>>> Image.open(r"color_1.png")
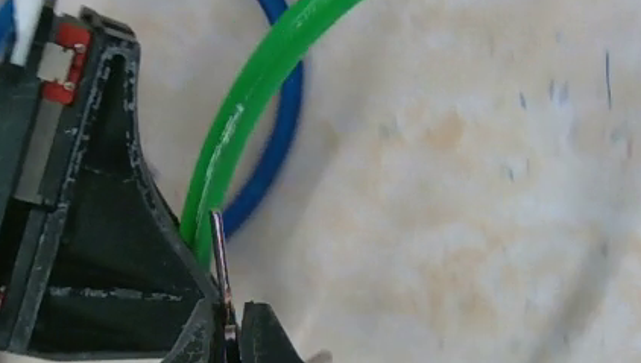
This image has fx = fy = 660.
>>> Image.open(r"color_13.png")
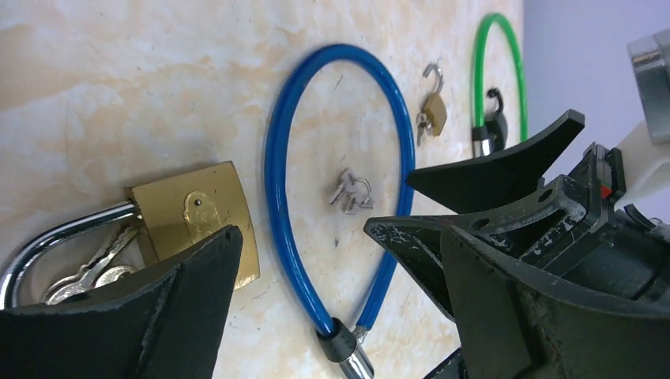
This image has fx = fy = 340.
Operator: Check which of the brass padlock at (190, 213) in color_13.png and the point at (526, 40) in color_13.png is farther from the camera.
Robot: That would be the point at (526, 40) in color_13.png.
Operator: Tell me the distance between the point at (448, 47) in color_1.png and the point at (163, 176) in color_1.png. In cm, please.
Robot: About 15.2cm apart.
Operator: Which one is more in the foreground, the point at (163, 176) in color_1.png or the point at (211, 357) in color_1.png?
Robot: Going with the point at (211, 357) in color_1.png.
